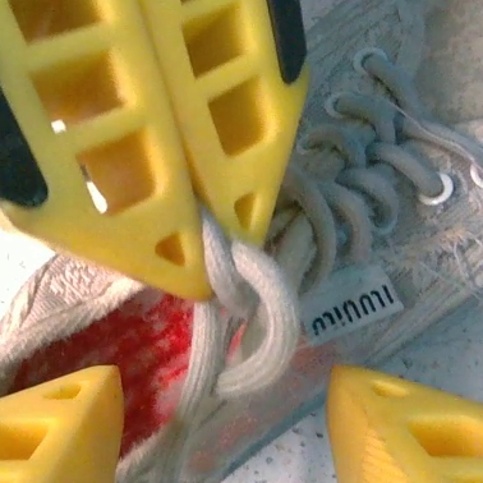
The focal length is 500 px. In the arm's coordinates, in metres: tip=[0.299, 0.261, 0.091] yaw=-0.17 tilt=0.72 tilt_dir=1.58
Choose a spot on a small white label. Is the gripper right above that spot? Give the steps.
Small white label: at (358, 297)
Where the gripper would land: (227, 388)
Error right in the picture ≈ 0.029 m
Error up in the picture ≈ 0.019 m
Picture right, in the arm's axes = (cos(yaw), sin(yaw)) = (cos(-0.17), sin(-0.17)) = (0.986, -0.169)
Picture up, in the arm's axes = (-sin(yaw), cos(yaw)) = (0.169, 0.986)
Move = error right · picture right + error up · picture up = 0.029 · (0.986, -0.169) + 0.019 · (0.169, 0.986) = (0.032, 0.014) m
Goal = tip + move = (0.299, 0.261) + (0.032, 0.014) = (0.331, 0.275) m
Distance to move = √(0.032² + 0.014²) = 0.035 m
Lined up (within 0.02 m)? 0.035 ≥ 0.02, so no
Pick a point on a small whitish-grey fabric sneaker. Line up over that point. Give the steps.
Small whitish-grey fabric sneaker: at (460, 143)
Where the gripper would land: (227, 388)
Error right in the picture ≈ 0.055 m
Error up in the picture ≈ 0.055 m
Picture right, in the arm's axes = (cos(yaw), sin(yaw)) = (cos(-0.17), sin(-0.17)) = (0.986, -0.169)
Picture up, in the arm's axes = (-sin(yaw), cos(yaw)) = (0.169, 0.986)
Move = error right · picture right + error up · picture up = 0.055 · (0.986, -0.169) + 0.055 · (0.169, 0.986) = (0.064, 0.045) m
Goal = tip + move = (0.299, 0.261) + (0.064, 0.045) = (0.363, 0.306) m
Distance to move = √(0.064² + 0.045²) = 0.078 m
Already lined up (within 0.02 m)? 0.078 ≥ 0.02, so no
